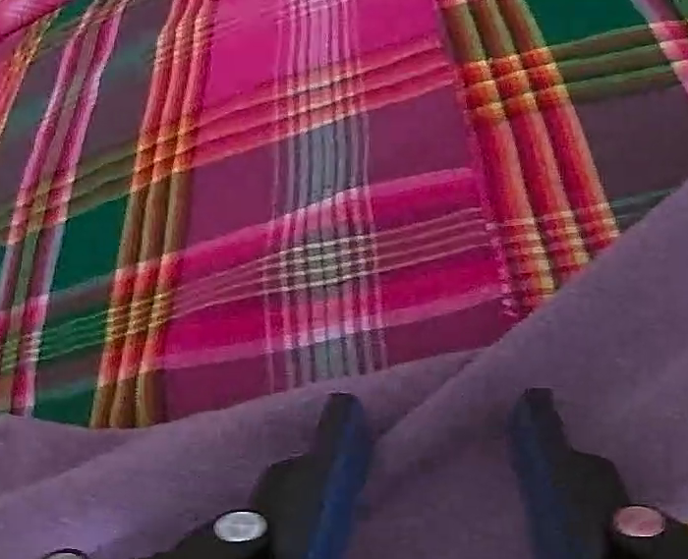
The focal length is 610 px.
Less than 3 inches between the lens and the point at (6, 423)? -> No.
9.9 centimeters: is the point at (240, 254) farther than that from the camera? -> Yes.
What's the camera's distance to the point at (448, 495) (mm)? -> It's 107 millimeters away.
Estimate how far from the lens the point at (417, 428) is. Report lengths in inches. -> Close to 4.6 inches.
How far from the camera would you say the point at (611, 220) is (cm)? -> The depth is 14.6 centimeters.
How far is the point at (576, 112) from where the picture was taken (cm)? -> The point at (576, 112) sits about 16.6 centimeters away.
